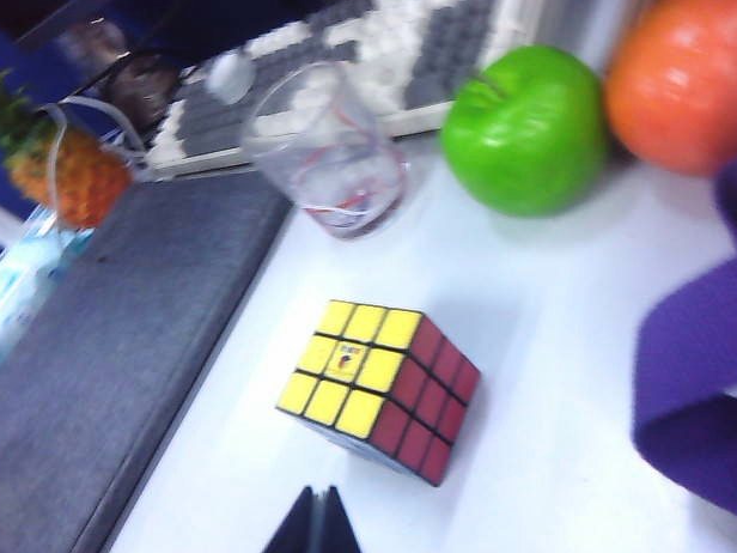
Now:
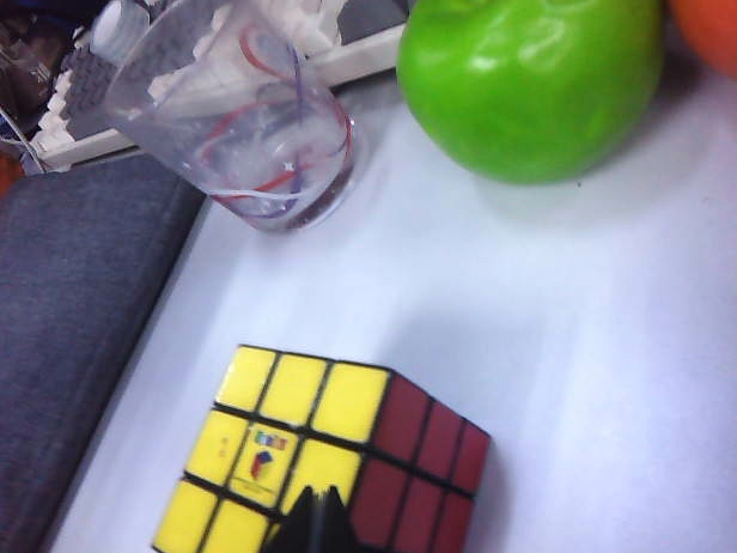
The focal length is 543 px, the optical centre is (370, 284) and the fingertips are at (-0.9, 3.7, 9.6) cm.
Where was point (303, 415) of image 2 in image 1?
[370, 336]
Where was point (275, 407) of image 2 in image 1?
[353, 333]
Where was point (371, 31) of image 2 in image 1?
[425, 103]
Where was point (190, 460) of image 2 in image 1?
[301, 362]
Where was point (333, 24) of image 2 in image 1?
[399, 95]
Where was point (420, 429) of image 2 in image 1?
[436, 351]
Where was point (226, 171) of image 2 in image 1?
[314, 191]
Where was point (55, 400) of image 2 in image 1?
[177, 344]
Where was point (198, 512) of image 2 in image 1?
[305, 388]
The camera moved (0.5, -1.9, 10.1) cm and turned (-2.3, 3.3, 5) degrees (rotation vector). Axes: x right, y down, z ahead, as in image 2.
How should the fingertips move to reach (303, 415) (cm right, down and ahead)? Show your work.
Same point in image 1: (370, 336)
Lens distortion: small
Corrected for the turn = (370, 336) rotated by (2.3, -3.3, -5) degrees = (342, 315)
Shift in y = 315 - 415 = -100 px
Pixels from centre = 315 - 284 = 31 px
Depth = (focal length · move down - pixels from centre · move ahead) / shift = (543 · (-1.9) - 31 · 10.1) / (-100) = (-1031.7 - 313.1) / (-100) = -1344.8 / (-100) = 13.4 cm
Right of the camera = (x - centre x) · depth / focal length = (303 - 370) · 13.4 / 543 = -1.7 cm
Down from the camera = (y - centre y) · depth / focal length = (415 - 284) · 13.4 / 543 = 3.2 cm
Offset = (right, down, depth) - fingertips = (-1.7, 3.2, 13.4) - (-0.9, 3.7, 9.6) = (-0.8, -0.5, 3.8) cm
Between the fingers? no
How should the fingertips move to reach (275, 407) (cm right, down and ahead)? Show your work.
Same point in image 1: (353, 333)
Lens distortion: small
Corrected for the turn = (353, 333) rotated by (2.3, -3.3, -5) degrees = (325, 314)
Shift in y = 314 - 407 = -93 px
Pixels from centre = 314 - 284 = 30 px
Depth = (focal length · move down - pixels from centre · move ahead) / shift = (543 · (-1.9) - 30 · 10.1) / (-93) = (-1031.7 - 303) / (-93) = -1334.7 / (-93) = 14.4 cm
Right of the camera = (x - centre x) · depth / focal length = (275 - 370) · 14.4 / 543 = -2.5 cm
Down from the camera = (y - centre y) · depth / focal length = (407 - 284) · 14.4 / 543 = 3.3 cm
Offset = (right, down, depth) - fingertips = (-2.5, 3.3, 14.4) - (-0.9, 3.7, 9.6) = (-1.6, -0.4, 4.8) cm
Between the fingers? no
